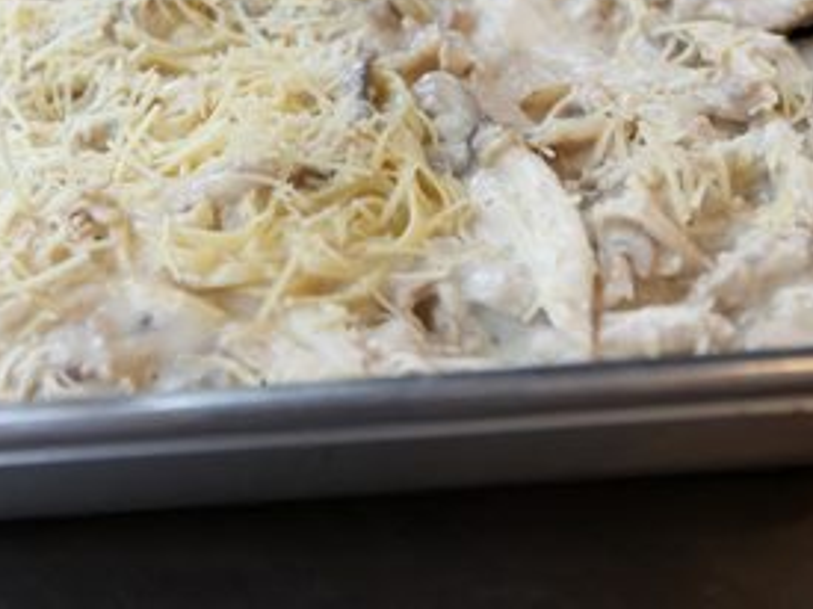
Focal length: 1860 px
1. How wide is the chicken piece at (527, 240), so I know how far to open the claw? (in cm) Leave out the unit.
3.0
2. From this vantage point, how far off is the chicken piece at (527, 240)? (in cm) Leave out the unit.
42.9
